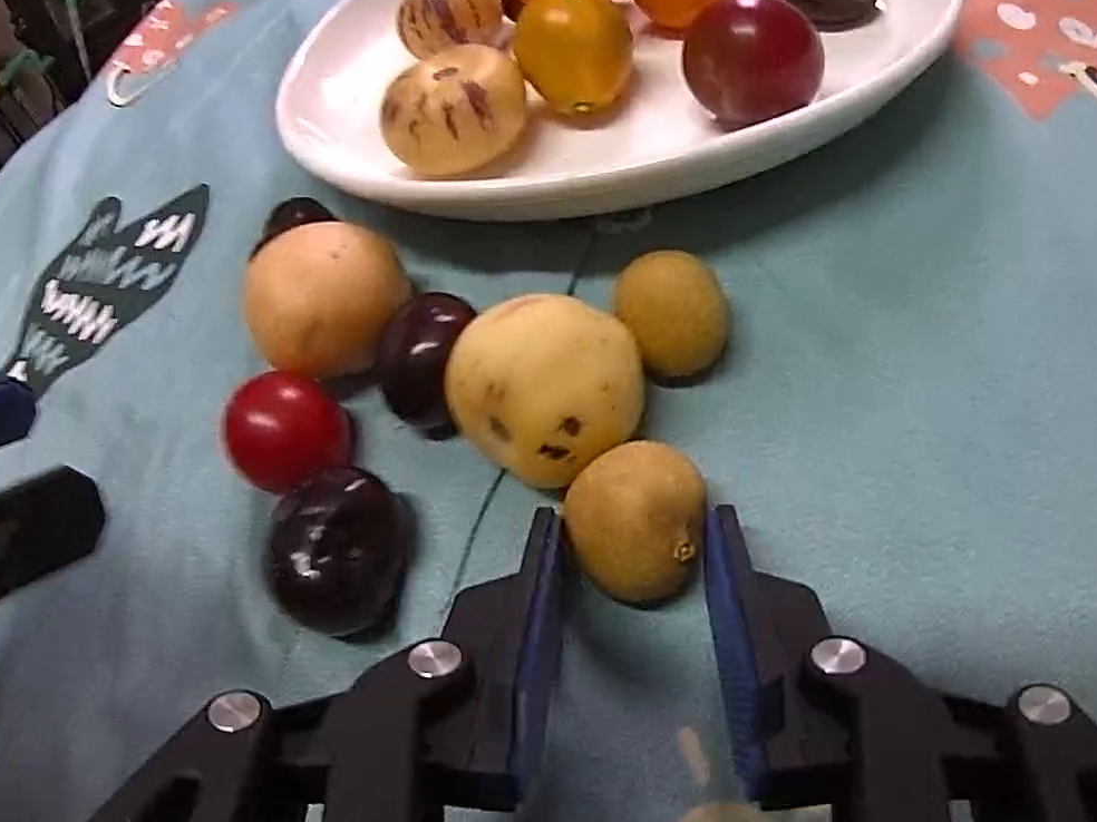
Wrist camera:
When the tan round fruit at (545, 389) is pulled away from the red tomato at (285, 429), which side of the tan round fruit at (545, 389) goes first, left or right? Format: JSON -> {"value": "right"}
If one person said the red tomato at (285, 429) is left of the small brown-yellow fruit at (632, 510) and another said the small brown-yellow fruit at (632, 510) is left of the red tomato at (285, 429), which claim would be right, the first claim or the second claim? Format: JSON -> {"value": "the first claim"}
